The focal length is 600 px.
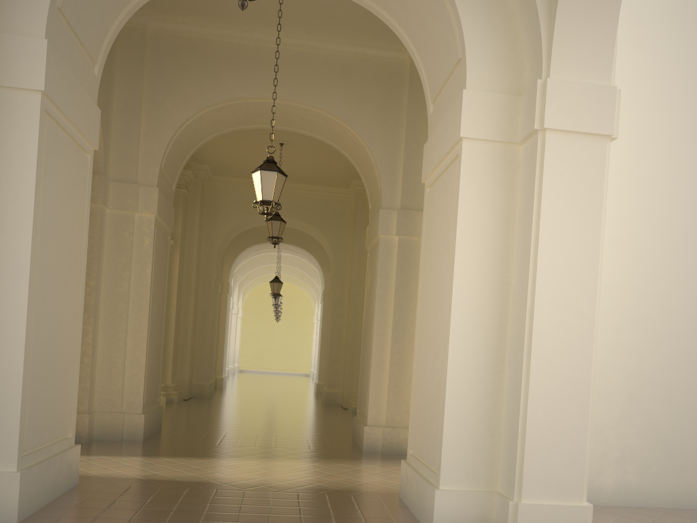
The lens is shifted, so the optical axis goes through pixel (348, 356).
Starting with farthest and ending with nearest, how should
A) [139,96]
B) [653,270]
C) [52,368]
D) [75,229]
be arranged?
1. [139,96]
2. [653,270]
3. [75,229]
4. [52,368]

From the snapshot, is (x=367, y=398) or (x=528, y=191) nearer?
(x=528, y=191)

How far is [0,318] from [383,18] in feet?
16.5

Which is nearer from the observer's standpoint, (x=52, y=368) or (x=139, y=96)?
(x=52, y=368)

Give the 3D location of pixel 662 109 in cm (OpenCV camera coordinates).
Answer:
(372, -293, 705)

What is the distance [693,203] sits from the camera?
7.11 m

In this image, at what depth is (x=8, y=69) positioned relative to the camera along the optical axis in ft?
16.0

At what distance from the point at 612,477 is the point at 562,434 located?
247 centimetres

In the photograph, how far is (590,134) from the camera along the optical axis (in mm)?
5063

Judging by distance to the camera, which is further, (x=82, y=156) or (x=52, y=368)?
(x=82, y=156)

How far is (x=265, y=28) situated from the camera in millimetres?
9348

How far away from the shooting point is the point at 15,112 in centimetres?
492

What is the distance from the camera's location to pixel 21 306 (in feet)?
16.2

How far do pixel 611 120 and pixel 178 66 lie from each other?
23.2 feet

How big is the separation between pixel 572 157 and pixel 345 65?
5.93 meters

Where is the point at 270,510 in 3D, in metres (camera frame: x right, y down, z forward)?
(-0.76, 1.50, 5.83)

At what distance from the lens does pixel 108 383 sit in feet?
30.4

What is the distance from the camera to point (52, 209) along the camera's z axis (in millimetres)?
5321

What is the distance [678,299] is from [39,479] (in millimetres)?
7140

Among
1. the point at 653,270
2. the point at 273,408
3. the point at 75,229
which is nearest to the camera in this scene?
the point at 75,229

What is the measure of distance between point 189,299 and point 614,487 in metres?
12.8

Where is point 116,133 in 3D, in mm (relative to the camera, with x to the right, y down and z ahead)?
(-3600, -3449, 9232)

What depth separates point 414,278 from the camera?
32.1 feet
